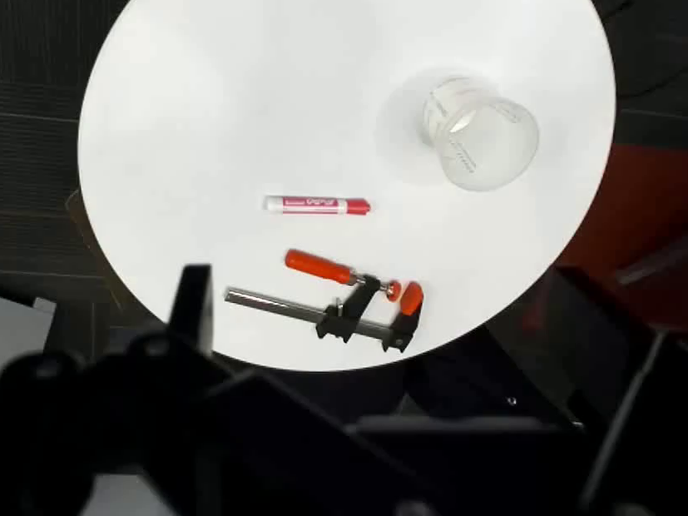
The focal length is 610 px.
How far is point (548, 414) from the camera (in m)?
0.806
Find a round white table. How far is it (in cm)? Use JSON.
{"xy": [240, 66], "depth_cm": 62.4}
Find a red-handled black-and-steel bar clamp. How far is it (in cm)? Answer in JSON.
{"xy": [339, 322], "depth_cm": 79.2}
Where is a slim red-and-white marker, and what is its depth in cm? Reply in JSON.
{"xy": [316, 205], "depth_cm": 71.5}
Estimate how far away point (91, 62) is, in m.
1.280
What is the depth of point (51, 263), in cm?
152.7
